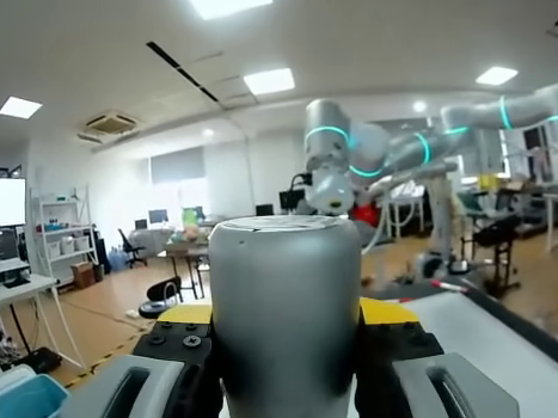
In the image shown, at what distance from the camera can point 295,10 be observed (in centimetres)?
165.5

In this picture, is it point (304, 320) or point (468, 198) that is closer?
point (304, 320)

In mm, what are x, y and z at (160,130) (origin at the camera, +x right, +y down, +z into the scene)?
(-2120, -1350, 3998)

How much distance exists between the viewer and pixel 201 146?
491.9 cm

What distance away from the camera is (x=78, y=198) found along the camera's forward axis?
3628 millimetres

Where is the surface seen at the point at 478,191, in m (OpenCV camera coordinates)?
(3.375, -0.232, 3.318)

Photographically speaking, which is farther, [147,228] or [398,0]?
[147,228]

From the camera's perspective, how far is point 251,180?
4.82 metres

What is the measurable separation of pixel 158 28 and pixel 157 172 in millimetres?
3873

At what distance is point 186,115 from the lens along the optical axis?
382.6cm

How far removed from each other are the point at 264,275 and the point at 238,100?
13.041 feet

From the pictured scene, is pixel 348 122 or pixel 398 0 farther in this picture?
pixel 398 0

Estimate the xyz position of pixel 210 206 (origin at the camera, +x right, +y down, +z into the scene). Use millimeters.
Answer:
(-1345, -48, 4886)

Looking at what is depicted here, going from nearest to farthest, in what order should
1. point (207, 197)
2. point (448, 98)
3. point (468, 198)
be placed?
point (468, 198) < point (448, 98) < point (207, 197)

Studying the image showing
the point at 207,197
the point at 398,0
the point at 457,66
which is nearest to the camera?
the point at 398,0

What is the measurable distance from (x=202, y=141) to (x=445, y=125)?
483.4 centimetres

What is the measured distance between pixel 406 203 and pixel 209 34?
4.23 metres

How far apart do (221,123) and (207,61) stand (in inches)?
74.98

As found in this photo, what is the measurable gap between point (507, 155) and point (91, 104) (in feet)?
22.59

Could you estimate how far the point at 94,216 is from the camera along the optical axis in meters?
4.04

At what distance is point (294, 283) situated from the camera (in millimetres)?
69

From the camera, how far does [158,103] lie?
10.183 ft

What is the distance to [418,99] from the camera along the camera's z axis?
3717mm
